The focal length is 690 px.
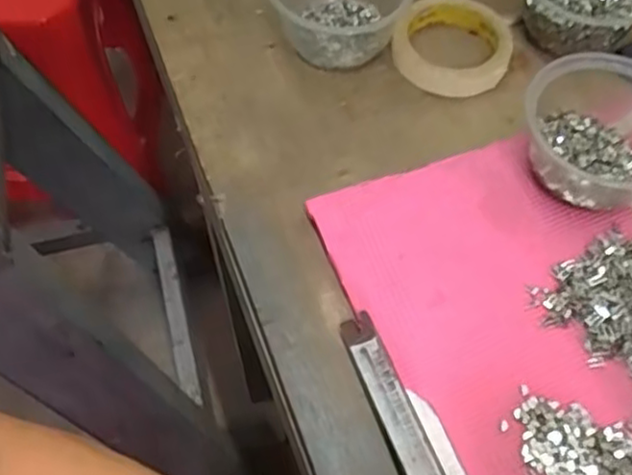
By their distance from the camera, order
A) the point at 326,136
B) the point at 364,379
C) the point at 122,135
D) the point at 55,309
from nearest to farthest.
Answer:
the point at 364,379 → the point at 326,136 → the point at 55,309 → the point at 122,135

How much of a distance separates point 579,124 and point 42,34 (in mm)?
762

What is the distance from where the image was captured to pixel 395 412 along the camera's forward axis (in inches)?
15.80

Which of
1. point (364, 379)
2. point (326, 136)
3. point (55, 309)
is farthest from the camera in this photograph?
point (55, 309)

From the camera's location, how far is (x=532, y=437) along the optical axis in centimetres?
39.8

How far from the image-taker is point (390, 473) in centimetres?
40.2

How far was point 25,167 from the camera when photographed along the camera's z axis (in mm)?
924

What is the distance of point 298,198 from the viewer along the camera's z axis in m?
0.497

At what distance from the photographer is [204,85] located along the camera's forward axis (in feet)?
1.833

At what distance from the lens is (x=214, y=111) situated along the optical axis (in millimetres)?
529

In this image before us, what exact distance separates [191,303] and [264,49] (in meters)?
0.727

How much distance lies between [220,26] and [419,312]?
1.003 ft

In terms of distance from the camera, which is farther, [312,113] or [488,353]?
[312,113]

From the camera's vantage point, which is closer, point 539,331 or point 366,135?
point 539,331

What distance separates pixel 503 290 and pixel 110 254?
87.9 centimetres

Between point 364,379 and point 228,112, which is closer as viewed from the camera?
point 364,379

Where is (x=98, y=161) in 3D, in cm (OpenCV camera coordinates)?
(-28.3, -10.0, 92.1)

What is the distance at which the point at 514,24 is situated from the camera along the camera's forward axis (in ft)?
1.917

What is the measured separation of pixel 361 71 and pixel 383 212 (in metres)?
0.140

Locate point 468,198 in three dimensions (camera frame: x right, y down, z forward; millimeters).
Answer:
(108, -28, 484)

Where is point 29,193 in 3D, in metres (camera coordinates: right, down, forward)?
(-0.481, -0.074, 1.198)

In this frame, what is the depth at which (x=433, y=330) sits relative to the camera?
1.414ft
